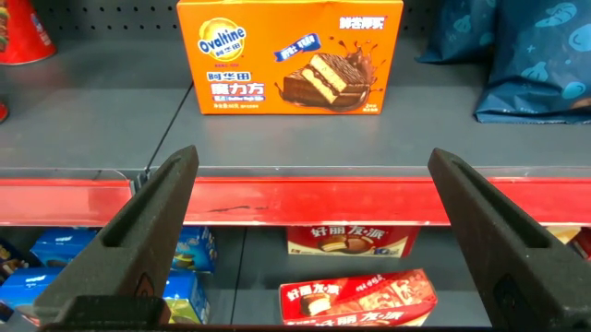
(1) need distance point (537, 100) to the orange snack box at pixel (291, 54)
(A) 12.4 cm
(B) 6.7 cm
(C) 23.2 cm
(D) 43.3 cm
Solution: (C) 23.2 cm
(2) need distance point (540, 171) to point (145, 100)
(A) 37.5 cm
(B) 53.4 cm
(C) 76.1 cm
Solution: (A) 37.5 cm
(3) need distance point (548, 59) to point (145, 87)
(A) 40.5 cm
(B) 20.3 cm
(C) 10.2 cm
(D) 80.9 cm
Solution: (A) 40.5 cm
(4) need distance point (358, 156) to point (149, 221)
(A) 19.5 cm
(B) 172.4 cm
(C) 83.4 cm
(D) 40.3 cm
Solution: (A) 19.5 cm
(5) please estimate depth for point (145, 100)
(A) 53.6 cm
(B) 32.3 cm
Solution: (B) 32.3 cm
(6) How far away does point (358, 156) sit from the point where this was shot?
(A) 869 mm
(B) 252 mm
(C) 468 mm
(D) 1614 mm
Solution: (B) 252 mm
